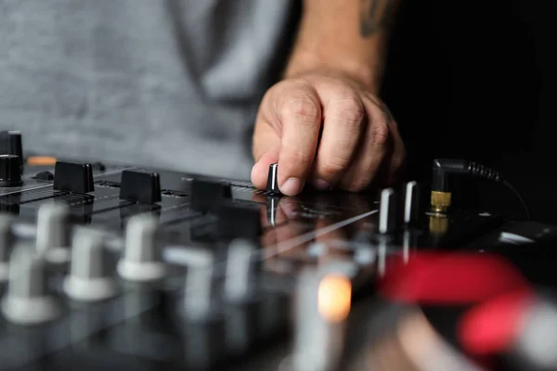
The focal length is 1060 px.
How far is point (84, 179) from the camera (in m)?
0.46
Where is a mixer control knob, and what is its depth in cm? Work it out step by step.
Position in the image: (88, 269)
Edge pixels: (85, 230), (91, 300)
Apparent size = sqrt((91 - 85)^2 + (300 - 230)^2) = 70 px
Actual size ≈ 2.2 cm
Distance = focal length * actual size / apparent size = 1060 * 2.2 / 70 = 33.3 cm
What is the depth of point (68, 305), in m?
0.32
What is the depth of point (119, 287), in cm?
33.5
